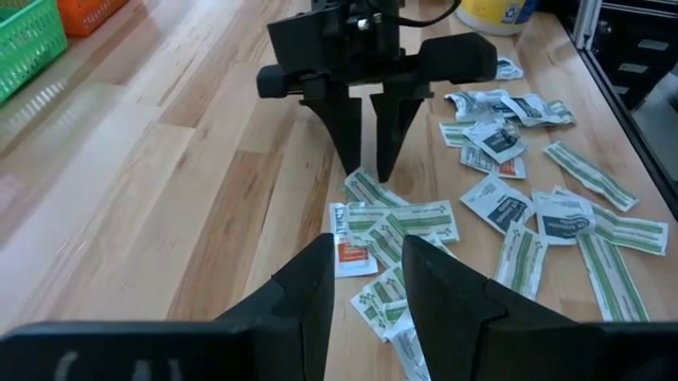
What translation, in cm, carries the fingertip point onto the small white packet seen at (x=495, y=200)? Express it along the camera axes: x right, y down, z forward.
[12.3, -1.3, 18.7]
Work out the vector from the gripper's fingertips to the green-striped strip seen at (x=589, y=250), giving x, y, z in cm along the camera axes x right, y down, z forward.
[19.0, 2.7, 16.5]
